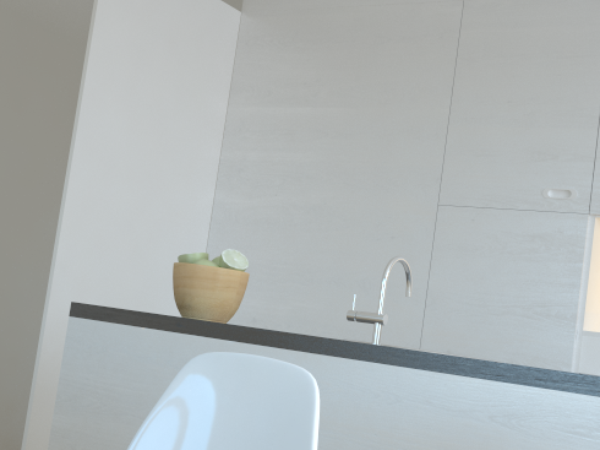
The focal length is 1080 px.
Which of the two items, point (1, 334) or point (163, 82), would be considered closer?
point (163, 82)

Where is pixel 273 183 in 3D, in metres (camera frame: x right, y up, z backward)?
(-0.12, 0.18, -4.80)

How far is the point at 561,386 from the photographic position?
2.21m

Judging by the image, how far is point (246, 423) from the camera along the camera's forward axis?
1744 millimetres

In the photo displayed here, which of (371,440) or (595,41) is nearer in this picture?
(371,440)

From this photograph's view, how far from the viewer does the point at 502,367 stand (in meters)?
2.28

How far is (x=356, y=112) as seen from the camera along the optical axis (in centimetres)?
464

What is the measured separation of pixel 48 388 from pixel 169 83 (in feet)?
4.56

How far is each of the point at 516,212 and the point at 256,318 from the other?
123 cm

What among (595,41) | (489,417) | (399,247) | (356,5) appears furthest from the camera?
(356,5)

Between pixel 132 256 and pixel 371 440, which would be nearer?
pixel 371 440

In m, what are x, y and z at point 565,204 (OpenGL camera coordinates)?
(0.99, 0.08, -4.13)

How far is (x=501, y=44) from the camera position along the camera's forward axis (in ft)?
14.3

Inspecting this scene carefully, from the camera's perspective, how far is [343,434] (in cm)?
244

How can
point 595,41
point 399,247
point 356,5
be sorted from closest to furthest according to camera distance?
point 595,41 → point 399,247 → point 356,5

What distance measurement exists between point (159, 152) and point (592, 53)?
5.85 feet

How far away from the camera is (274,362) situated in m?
1.76

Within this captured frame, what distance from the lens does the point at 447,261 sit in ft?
14.2

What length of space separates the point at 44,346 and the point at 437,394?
2.13 m

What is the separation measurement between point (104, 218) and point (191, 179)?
59 centimetres

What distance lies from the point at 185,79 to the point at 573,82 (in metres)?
1.63

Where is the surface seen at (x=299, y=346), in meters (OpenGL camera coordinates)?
(0.00, -0.28, -2.53)

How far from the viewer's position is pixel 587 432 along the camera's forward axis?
2176 millimetres
